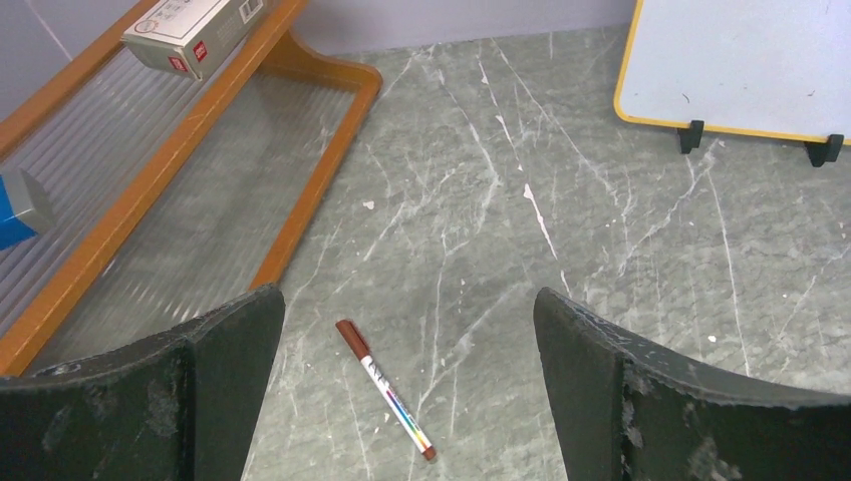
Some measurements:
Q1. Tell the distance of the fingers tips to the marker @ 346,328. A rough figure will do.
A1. About 10 inches.

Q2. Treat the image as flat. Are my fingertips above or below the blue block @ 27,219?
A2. Below.

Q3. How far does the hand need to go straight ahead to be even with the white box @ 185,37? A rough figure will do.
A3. About 10 inches.

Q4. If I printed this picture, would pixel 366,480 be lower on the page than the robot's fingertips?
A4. Yes.

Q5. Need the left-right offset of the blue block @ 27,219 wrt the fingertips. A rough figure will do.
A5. 9 inches left.

